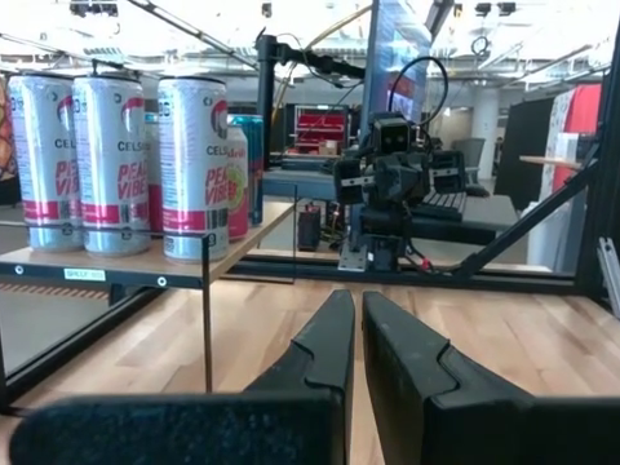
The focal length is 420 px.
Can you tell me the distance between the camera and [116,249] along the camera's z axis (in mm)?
376

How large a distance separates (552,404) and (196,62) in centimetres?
494.9

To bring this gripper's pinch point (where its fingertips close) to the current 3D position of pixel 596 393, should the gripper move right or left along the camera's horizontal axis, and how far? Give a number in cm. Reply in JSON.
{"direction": "right", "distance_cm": 29.4}

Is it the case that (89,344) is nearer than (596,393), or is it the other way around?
(596,393)

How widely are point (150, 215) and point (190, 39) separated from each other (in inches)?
179.80

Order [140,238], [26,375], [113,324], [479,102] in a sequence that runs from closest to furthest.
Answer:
1. [140,238]
2. [26,375]
3. [113,324]
4. [479,102]

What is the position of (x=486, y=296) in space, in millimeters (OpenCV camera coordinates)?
(305, 110, 711)

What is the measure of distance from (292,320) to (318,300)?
0.089 meters

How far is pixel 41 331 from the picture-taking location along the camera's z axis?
7.698 feet

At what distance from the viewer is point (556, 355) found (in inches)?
20.22

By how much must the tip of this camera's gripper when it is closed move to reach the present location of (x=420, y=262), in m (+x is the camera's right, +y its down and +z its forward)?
(0.205, 0.040, 0.712)

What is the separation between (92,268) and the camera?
353 mm

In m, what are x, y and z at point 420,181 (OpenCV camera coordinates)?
(0.151, -0.070, 0.568)

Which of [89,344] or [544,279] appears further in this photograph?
[544,279]

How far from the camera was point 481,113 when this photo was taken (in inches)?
169.36

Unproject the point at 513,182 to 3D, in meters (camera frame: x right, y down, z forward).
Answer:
(1.968, -0.481, 3.977)

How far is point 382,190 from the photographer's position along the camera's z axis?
1.891ft

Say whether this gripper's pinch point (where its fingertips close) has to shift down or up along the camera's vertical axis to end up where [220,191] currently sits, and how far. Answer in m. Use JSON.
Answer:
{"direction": "up", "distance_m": 0.055}

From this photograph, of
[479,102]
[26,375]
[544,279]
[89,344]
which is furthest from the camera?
[479,102]

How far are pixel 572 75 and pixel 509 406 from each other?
4.984 metres

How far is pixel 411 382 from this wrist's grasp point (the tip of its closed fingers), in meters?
0.045

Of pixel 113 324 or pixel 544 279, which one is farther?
pixel 544 279

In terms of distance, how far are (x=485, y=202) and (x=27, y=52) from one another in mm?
5062

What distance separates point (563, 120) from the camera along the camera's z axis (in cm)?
357.8

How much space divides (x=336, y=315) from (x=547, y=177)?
3.787 meters

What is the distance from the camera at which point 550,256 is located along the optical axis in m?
3.238

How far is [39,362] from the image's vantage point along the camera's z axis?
1.467 ft
